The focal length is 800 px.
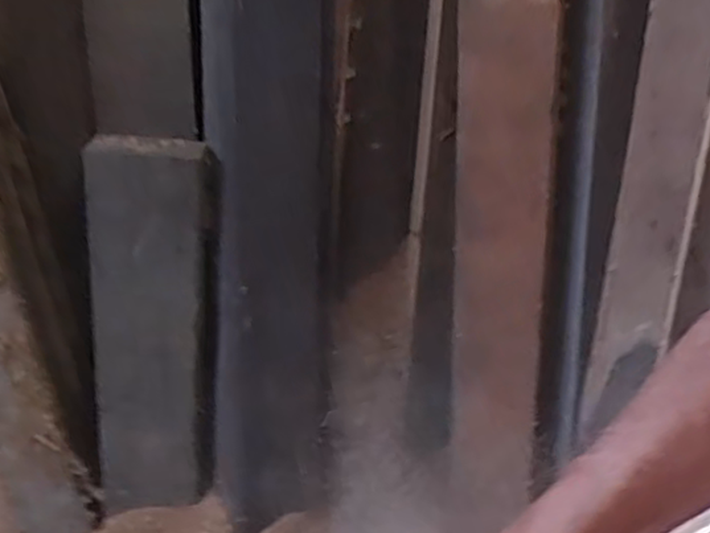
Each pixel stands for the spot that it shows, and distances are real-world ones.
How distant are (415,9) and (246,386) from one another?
54.4cm

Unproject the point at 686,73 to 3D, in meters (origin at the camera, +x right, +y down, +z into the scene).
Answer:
(0.347, -0.202, 0.823)

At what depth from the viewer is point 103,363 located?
97.3 centimetres

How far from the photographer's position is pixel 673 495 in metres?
0.383

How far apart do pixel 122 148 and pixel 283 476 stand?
489 mm

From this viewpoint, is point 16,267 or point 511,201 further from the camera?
point 511,201

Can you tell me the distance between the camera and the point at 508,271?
40.01 inches

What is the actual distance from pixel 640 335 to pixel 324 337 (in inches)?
15.60

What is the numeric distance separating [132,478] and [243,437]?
15.1 centimetres

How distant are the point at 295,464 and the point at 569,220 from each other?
0.487 meters

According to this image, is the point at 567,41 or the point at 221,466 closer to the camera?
the point at 567,41

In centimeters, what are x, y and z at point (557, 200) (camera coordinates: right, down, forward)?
(25.6, -8.4, 100.0)

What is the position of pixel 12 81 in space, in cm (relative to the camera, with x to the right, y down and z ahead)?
(-37.1, -20.1, 87.4)

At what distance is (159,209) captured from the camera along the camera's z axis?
2.902 feet

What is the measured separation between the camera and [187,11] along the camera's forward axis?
793 millimetres

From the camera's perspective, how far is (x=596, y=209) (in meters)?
1.005

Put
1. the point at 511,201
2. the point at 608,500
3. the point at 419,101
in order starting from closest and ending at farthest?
the point at 608,500
the point at 511,201
the point at 419,101

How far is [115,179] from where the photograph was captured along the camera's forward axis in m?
0.857

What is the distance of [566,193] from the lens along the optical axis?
99.4cm

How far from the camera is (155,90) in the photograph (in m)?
0.970

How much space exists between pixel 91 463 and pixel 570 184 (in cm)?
69.8

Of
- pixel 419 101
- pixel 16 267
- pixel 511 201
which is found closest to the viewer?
pixel 16 267
